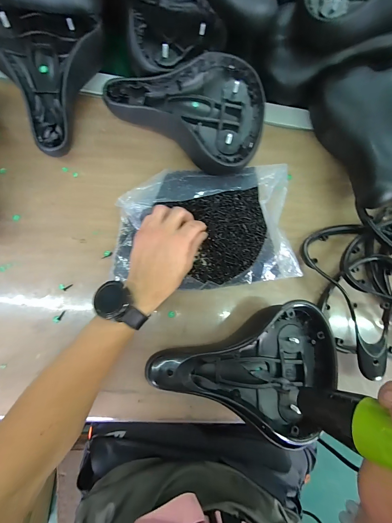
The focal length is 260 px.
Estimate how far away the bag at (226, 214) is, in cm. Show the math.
Opposite edges: (112, 271), (297, 259)
Real size ≈ 28.2 cm
Size in pixels = √((297 − 112)² + (271 − 259)²) = 185 px
Distance = focal length × real size ÷ size in pixels = 260 × 28.2 ÷ 185 = 39.6 cm
